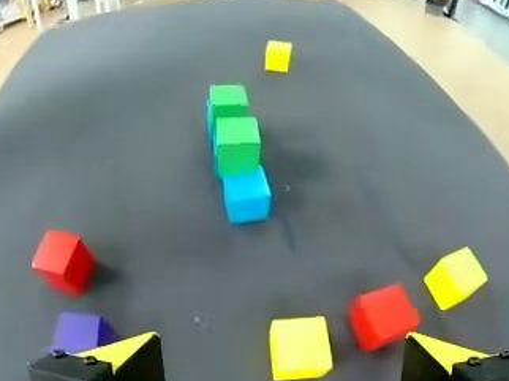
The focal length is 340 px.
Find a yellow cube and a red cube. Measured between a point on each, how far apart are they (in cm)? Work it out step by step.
Yellow cube: pixel (301, 342), depth ~ 17.4 cm
Red cube: pixel (384, 315), depth ~ 18.8 cm
Difference in the image plane ~ 5.1 cm
Depth difference = 18.8 - 17.4 = 1.4 cm
Straight-line distance = sqrt(difference in the image plane**2 + depth difference**2) = sqrt(5.1**2 + 1.4**2) = 5.3 cm
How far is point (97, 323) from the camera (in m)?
0.161
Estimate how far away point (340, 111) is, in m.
0.360
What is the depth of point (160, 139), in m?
0.299
